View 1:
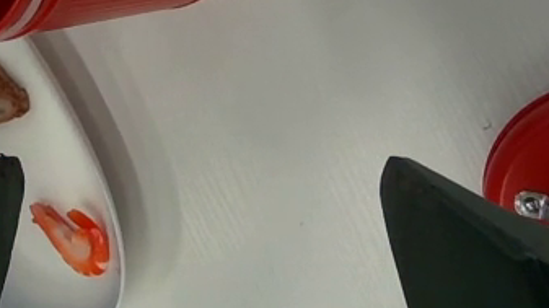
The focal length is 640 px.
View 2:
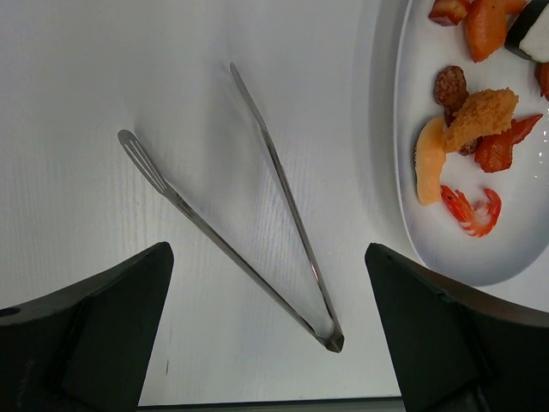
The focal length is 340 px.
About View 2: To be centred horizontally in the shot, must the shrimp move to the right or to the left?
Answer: Left
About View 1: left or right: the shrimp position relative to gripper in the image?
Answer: Left
